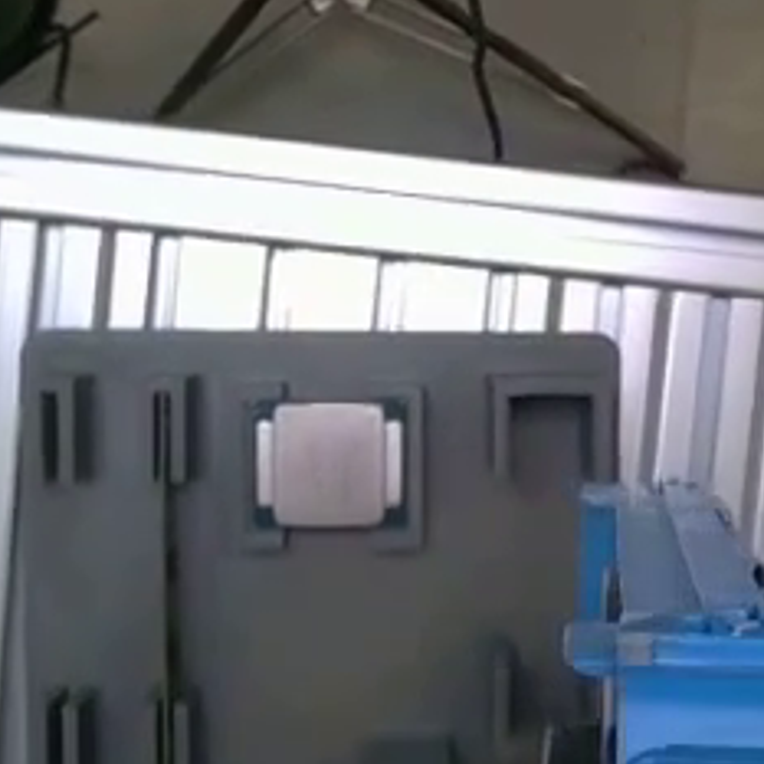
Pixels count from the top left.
Query: Quick one: is the small silver square under 80 mm wide? Yes or no?
Result: Yes
Query: How far is the small silver square from me, looking through this camera? Tell me briefly.
Result: Close to 441 mm.
